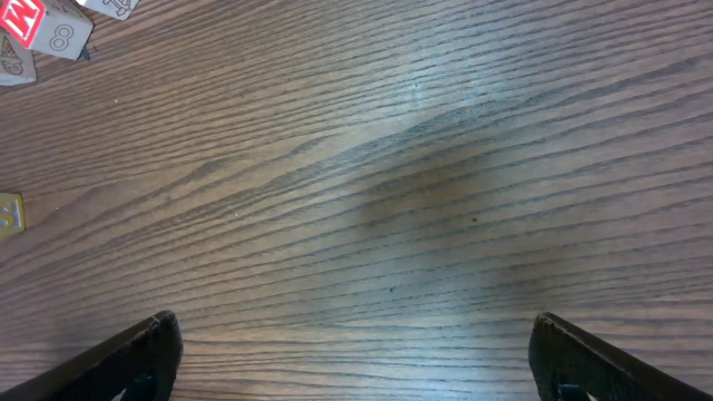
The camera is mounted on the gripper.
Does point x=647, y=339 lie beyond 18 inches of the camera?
Nope.
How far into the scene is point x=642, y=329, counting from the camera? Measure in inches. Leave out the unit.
7.6
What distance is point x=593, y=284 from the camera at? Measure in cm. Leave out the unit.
19.6
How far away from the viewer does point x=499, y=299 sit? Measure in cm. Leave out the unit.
20.9
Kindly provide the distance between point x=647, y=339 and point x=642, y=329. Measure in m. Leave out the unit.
0.006
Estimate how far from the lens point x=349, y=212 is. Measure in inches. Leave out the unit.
8.7
